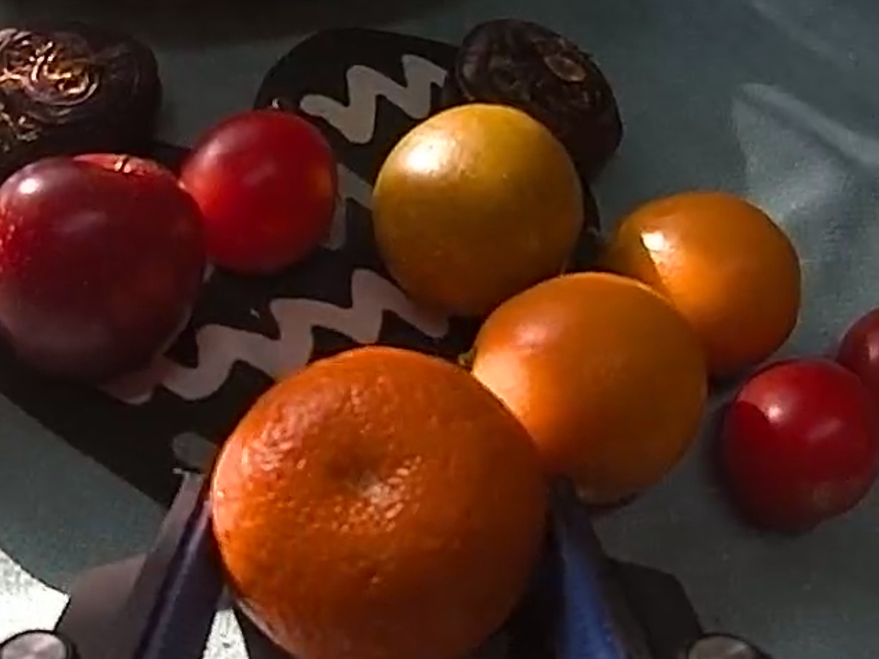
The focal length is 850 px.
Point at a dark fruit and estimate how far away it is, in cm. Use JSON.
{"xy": [94, 246], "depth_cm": 12.8}
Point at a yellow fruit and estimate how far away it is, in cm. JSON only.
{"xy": [478, 196], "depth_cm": 14.4}
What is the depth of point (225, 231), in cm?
15.1
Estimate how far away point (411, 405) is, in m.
0.105
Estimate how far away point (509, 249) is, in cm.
14.6
